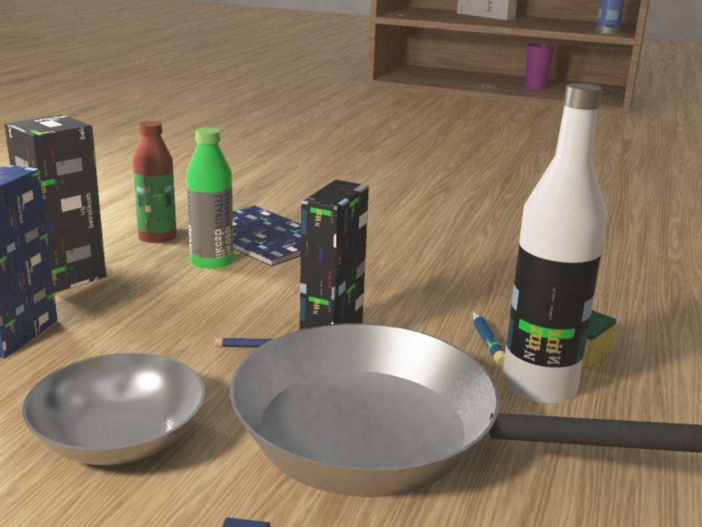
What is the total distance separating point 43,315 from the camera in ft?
2.916

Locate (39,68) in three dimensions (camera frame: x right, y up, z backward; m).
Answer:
(-0.853, 0.531, -2.231)

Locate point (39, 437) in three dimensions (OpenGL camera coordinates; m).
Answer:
(-0.249, -0.139, -0.652)

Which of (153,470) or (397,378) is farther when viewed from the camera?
(397,378)

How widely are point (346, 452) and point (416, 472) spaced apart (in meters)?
0.089

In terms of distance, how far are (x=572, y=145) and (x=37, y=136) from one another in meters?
0.574

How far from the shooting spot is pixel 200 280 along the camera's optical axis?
3.369ft

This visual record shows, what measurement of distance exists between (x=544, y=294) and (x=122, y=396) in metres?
0.405

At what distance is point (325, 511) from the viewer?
25.36 inches

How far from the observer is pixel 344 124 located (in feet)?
5.870

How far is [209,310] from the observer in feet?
3.127

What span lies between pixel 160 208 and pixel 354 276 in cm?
37.2

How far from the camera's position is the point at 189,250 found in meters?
1.071

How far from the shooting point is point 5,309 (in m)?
0.827

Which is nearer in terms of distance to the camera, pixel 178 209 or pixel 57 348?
pixel 57 348

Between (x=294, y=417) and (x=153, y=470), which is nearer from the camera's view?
(x=153, y=470)

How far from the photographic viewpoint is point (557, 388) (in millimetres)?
793

